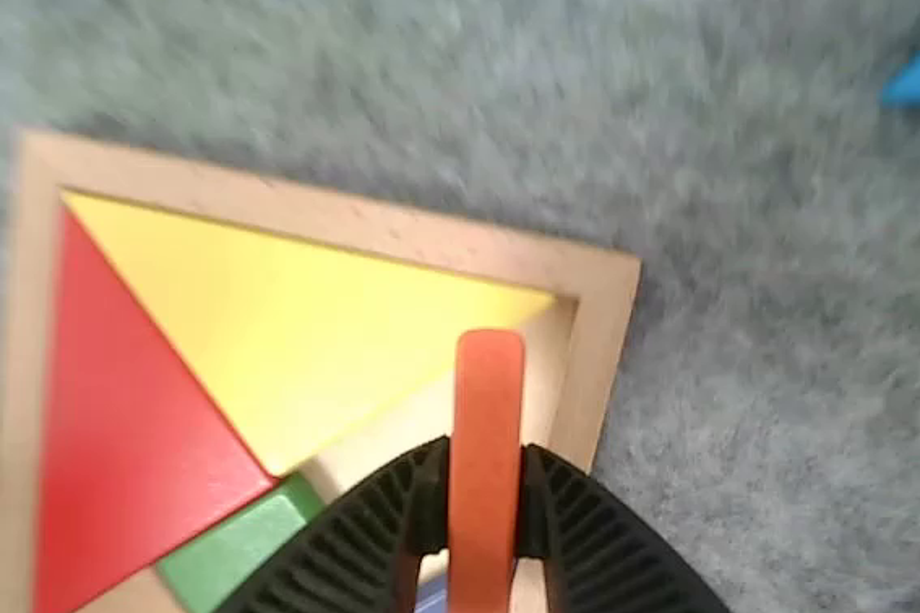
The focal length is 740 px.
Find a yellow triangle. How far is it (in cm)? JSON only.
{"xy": [304, 336], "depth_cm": 15.2}
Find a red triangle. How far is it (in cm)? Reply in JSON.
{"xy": [146, 466], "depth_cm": 15.8}
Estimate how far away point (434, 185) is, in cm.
15.1
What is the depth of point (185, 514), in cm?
16.0
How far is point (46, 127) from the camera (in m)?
0.157
